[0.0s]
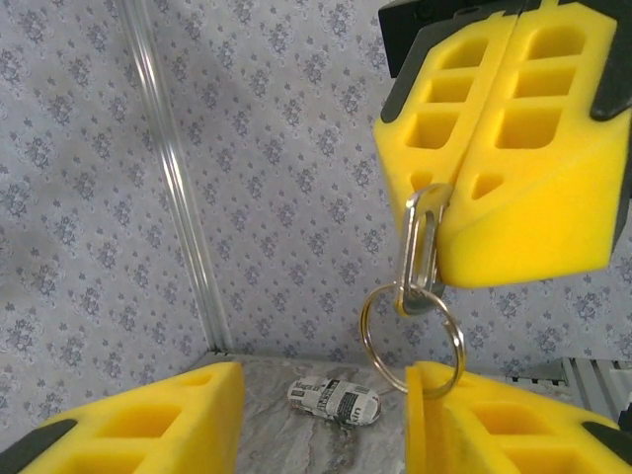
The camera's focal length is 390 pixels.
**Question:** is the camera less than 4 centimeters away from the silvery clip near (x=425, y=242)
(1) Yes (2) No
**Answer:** (2)

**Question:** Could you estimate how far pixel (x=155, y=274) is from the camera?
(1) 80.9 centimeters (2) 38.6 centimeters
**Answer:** (1)

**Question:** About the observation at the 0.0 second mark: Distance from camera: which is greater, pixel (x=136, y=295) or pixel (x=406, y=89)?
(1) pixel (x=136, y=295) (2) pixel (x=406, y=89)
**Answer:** (1)

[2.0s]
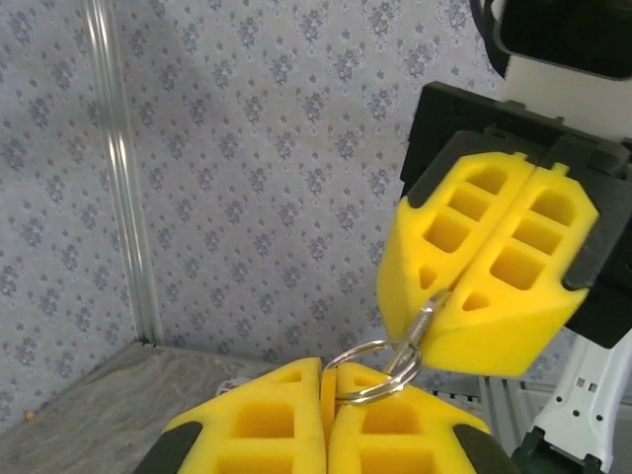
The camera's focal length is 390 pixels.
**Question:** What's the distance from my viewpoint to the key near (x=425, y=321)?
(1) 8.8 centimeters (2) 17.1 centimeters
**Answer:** (1)

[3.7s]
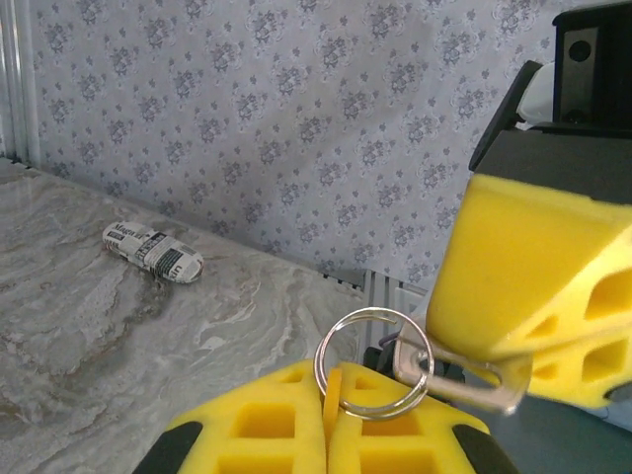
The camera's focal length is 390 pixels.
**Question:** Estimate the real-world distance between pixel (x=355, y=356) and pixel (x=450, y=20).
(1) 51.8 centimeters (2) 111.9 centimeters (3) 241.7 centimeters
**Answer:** (1)

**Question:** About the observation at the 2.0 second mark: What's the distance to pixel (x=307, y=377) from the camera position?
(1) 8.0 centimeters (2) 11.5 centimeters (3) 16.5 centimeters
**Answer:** (1)

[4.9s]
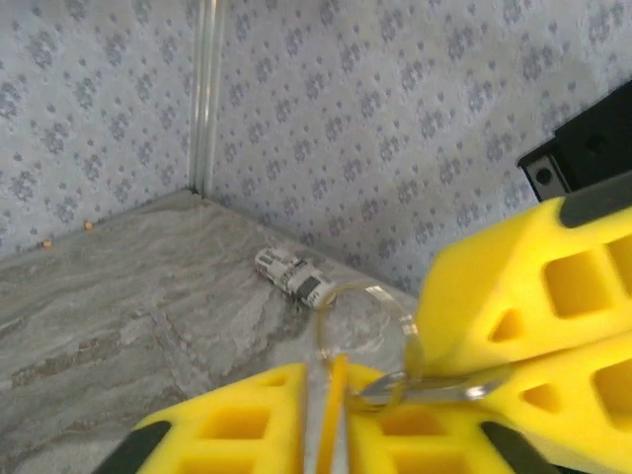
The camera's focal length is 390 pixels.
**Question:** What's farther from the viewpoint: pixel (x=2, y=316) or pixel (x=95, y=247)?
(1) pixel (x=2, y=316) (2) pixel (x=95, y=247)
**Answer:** (2)

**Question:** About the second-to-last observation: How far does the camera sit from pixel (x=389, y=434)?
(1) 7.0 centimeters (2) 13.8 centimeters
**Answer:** (1)

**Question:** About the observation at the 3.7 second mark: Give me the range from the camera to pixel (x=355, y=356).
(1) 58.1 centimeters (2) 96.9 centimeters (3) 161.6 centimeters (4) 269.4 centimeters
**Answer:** (1)

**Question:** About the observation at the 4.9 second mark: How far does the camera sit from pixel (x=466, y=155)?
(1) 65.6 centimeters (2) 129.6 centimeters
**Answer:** (1)

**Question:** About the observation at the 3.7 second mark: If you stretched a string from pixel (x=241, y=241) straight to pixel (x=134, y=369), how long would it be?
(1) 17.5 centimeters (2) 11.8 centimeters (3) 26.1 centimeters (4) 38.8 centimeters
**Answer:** (4)

